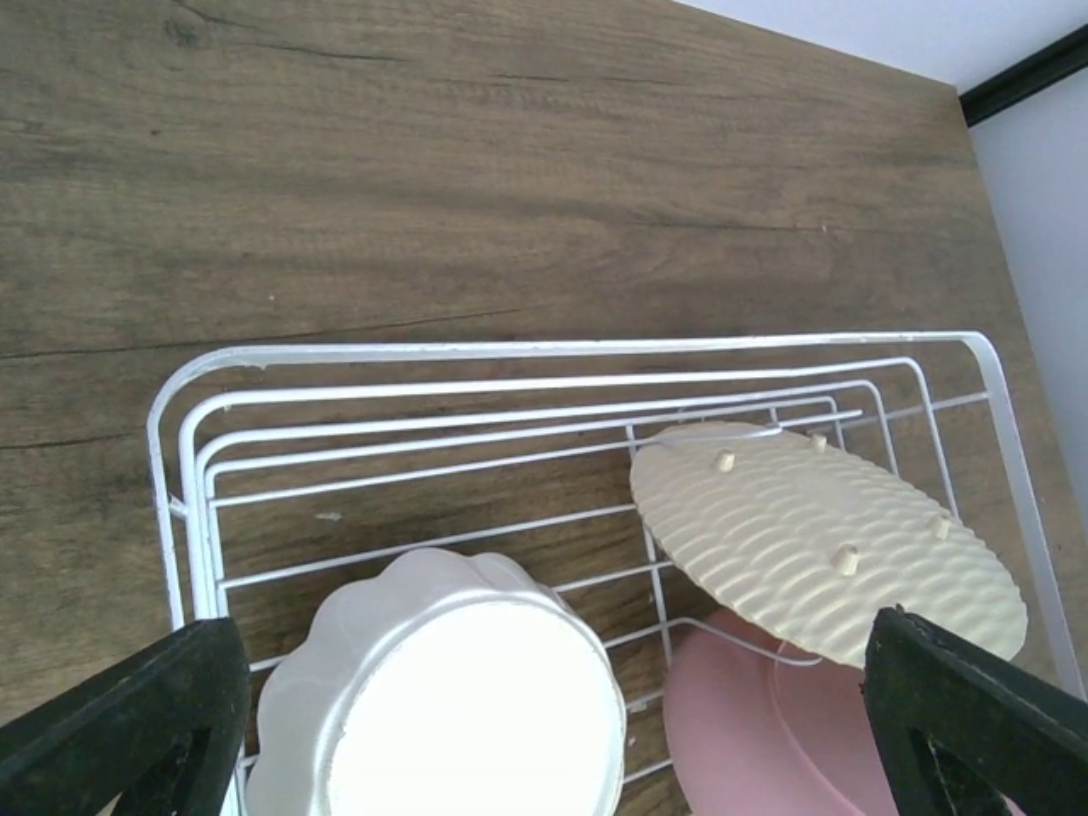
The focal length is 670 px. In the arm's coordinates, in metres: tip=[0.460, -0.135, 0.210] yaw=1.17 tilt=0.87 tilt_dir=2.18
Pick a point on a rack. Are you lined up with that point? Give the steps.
Rack: at (262, 441)
Going straight down, the gripper lands at: (286, 620)
Offset right in the picture ≈ -0.016 m
Offset up in the picture ≈ 0.068 m
Picture right, in the arm's axes = (cos(yaw), sin(yaw)) = (cos(1.17), sin(1.17)) = (0.390, 0.921)
Picture up, in the arm's axes = (-sin(yaw), cos(yaw)) = (-0.921, 0.390)
Move = offset right × picture right + offset up × picture up = -0.016 × (0.390, 0.921) + 0.068 × (-0.921, 0.390) = (-0.069, 0.012) m
Target = tip + move = (0.460, -0.135) + (-0.069, 0.012) = (0.391, -0.123) m
Length of the move = √((-0.069)² + 0.012²) = 0.070 m
Lined up (within 0.02 m)? 0.070 ≥ 0.02, so no
